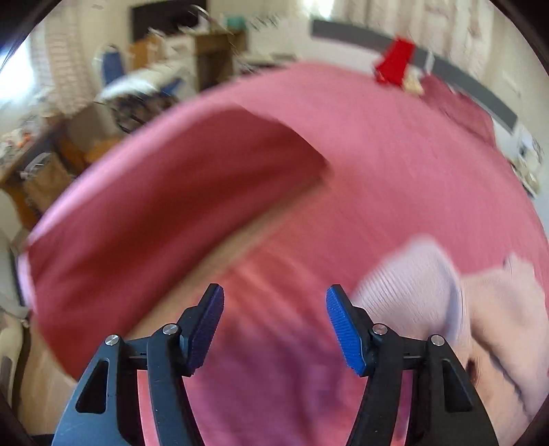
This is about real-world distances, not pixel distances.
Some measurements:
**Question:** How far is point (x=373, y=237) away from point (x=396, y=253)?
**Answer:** about 3.3 centimetres

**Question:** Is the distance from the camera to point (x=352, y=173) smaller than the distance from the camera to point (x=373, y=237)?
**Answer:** no

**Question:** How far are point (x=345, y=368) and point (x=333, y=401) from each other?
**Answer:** about 3.2 centimetres

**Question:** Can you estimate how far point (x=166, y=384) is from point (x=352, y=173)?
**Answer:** about 31.3 centimetres

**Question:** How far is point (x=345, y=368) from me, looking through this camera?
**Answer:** about 14.1 centimetres

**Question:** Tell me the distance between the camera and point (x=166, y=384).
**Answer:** about 3.9 centimetres

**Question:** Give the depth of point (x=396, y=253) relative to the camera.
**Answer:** about 21.0 centimetres

